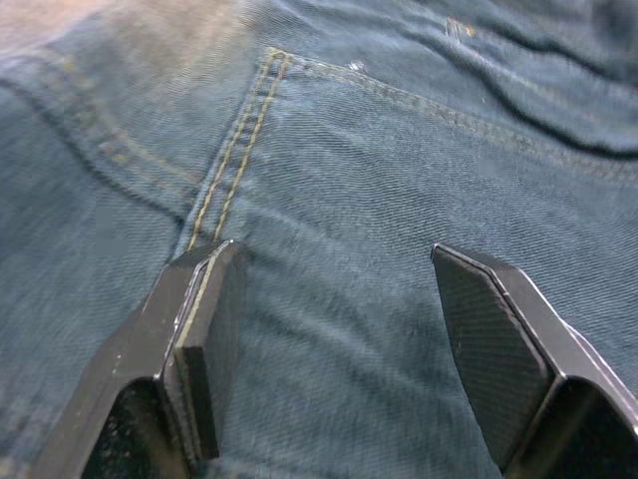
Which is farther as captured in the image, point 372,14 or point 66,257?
point 372,14

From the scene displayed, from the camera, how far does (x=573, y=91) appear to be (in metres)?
0.18

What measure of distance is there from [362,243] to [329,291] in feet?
0.07

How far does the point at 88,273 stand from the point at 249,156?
0.06 metres

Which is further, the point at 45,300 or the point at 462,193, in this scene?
the point at 462,193

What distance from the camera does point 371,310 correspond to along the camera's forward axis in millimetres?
103

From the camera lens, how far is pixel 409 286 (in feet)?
0.36

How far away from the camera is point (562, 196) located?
0.469ft

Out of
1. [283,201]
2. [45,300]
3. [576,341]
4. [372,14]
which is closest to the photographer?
[576,341]

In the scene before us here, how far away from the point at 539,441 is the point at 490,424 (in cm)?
1.0

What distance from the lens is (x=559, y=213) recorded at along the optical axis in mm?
137

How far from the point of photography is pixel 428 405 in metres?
0.09

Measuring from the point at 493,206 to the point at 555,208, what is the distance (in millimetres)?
26

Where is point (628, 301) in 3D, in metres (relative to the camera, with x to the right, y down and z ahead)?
(0.096, 0.019, 0.118)

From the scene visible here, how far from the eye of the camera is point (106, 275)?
9.3 centimetres

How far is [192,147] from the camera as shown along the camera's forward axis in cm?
11.8

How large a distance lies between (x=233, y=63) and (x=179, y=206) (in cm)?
6.5

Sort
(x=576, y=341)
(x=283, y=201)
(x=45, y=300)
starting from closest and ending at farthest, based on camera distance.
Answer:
(x=576, y=341) → (x=45, y=300) → (x=283, y=201)

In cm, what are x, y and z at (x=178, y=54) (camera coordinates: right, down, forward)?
(-4.7, -6.3, 13.4)

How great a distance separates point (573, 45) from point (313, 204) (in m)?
0.18

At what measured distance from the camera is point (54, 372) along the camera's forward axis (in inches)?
3.07

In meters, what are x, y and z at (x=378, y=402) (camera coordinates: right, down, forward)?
(0.014, 0.038, 0.090)

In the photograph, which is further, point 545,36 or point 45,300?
point 545,36
